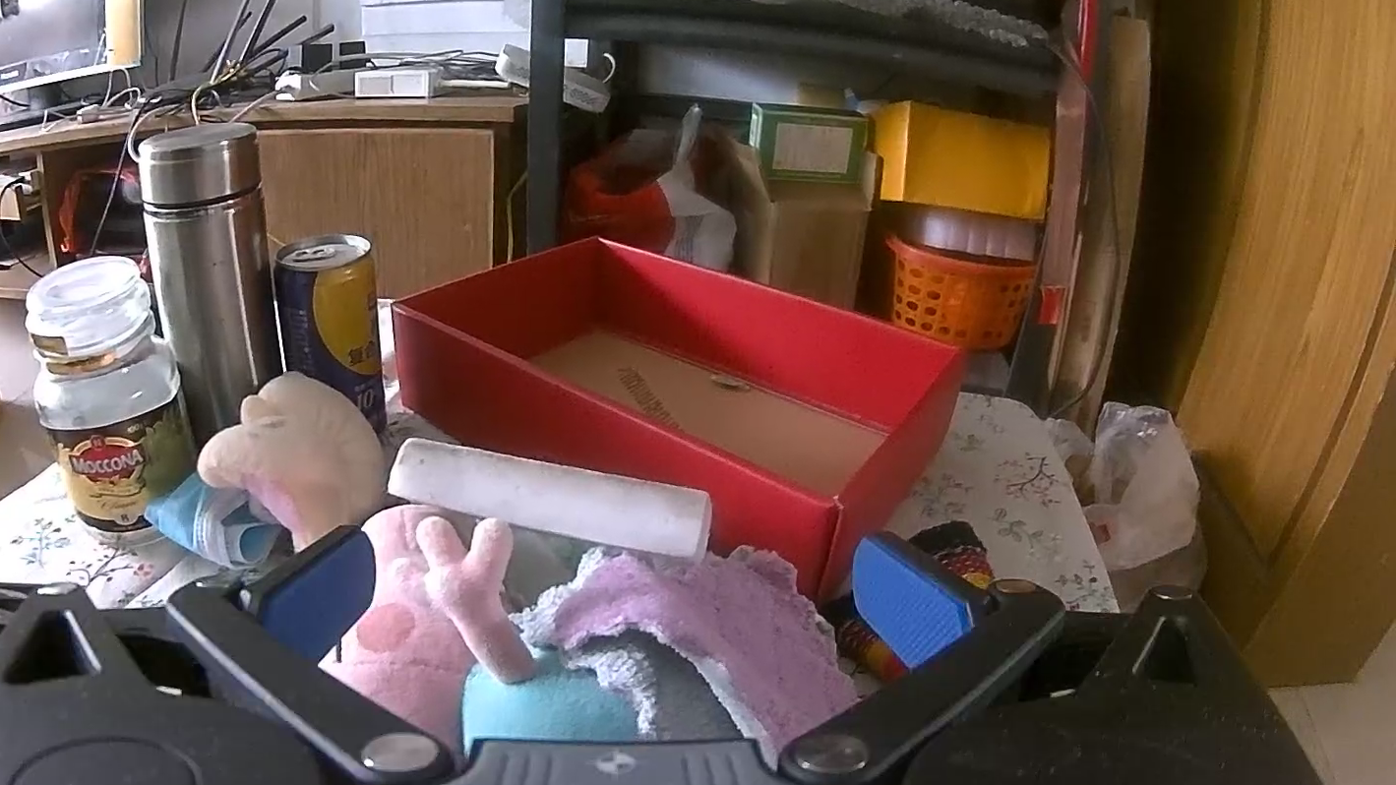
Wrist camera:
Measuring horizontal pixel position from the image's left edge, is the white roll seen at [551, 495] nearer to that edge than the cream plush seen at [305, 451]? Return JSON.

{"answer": "no"}

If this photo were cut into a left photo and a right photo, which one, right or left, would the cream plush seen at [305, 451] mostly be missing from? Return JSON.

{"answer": "right"}

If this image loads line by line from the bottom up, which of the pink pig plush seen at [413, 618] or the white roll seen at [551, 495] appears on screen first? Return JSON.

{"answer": "the pink pig plush"}

